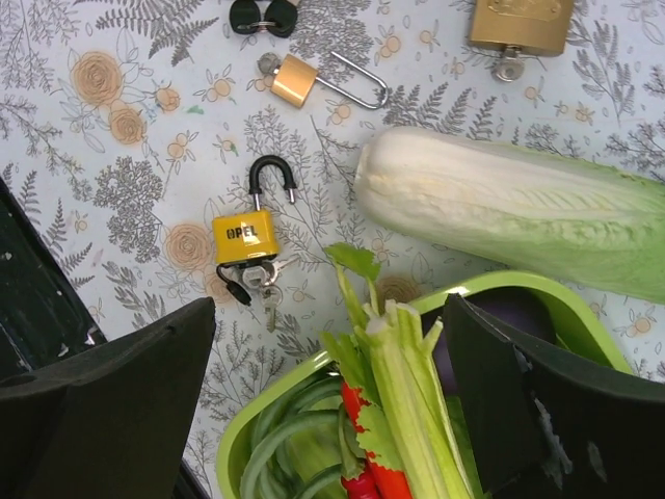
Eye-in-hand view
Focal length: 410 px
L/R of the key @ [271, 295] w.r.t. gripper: Left.
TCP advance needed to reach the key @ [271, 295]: 11 cm.
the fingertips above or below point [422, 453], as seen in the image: Above.
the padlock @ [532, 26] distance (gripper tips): 26 cm.
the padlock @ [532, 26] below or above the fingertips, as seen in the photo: Above.
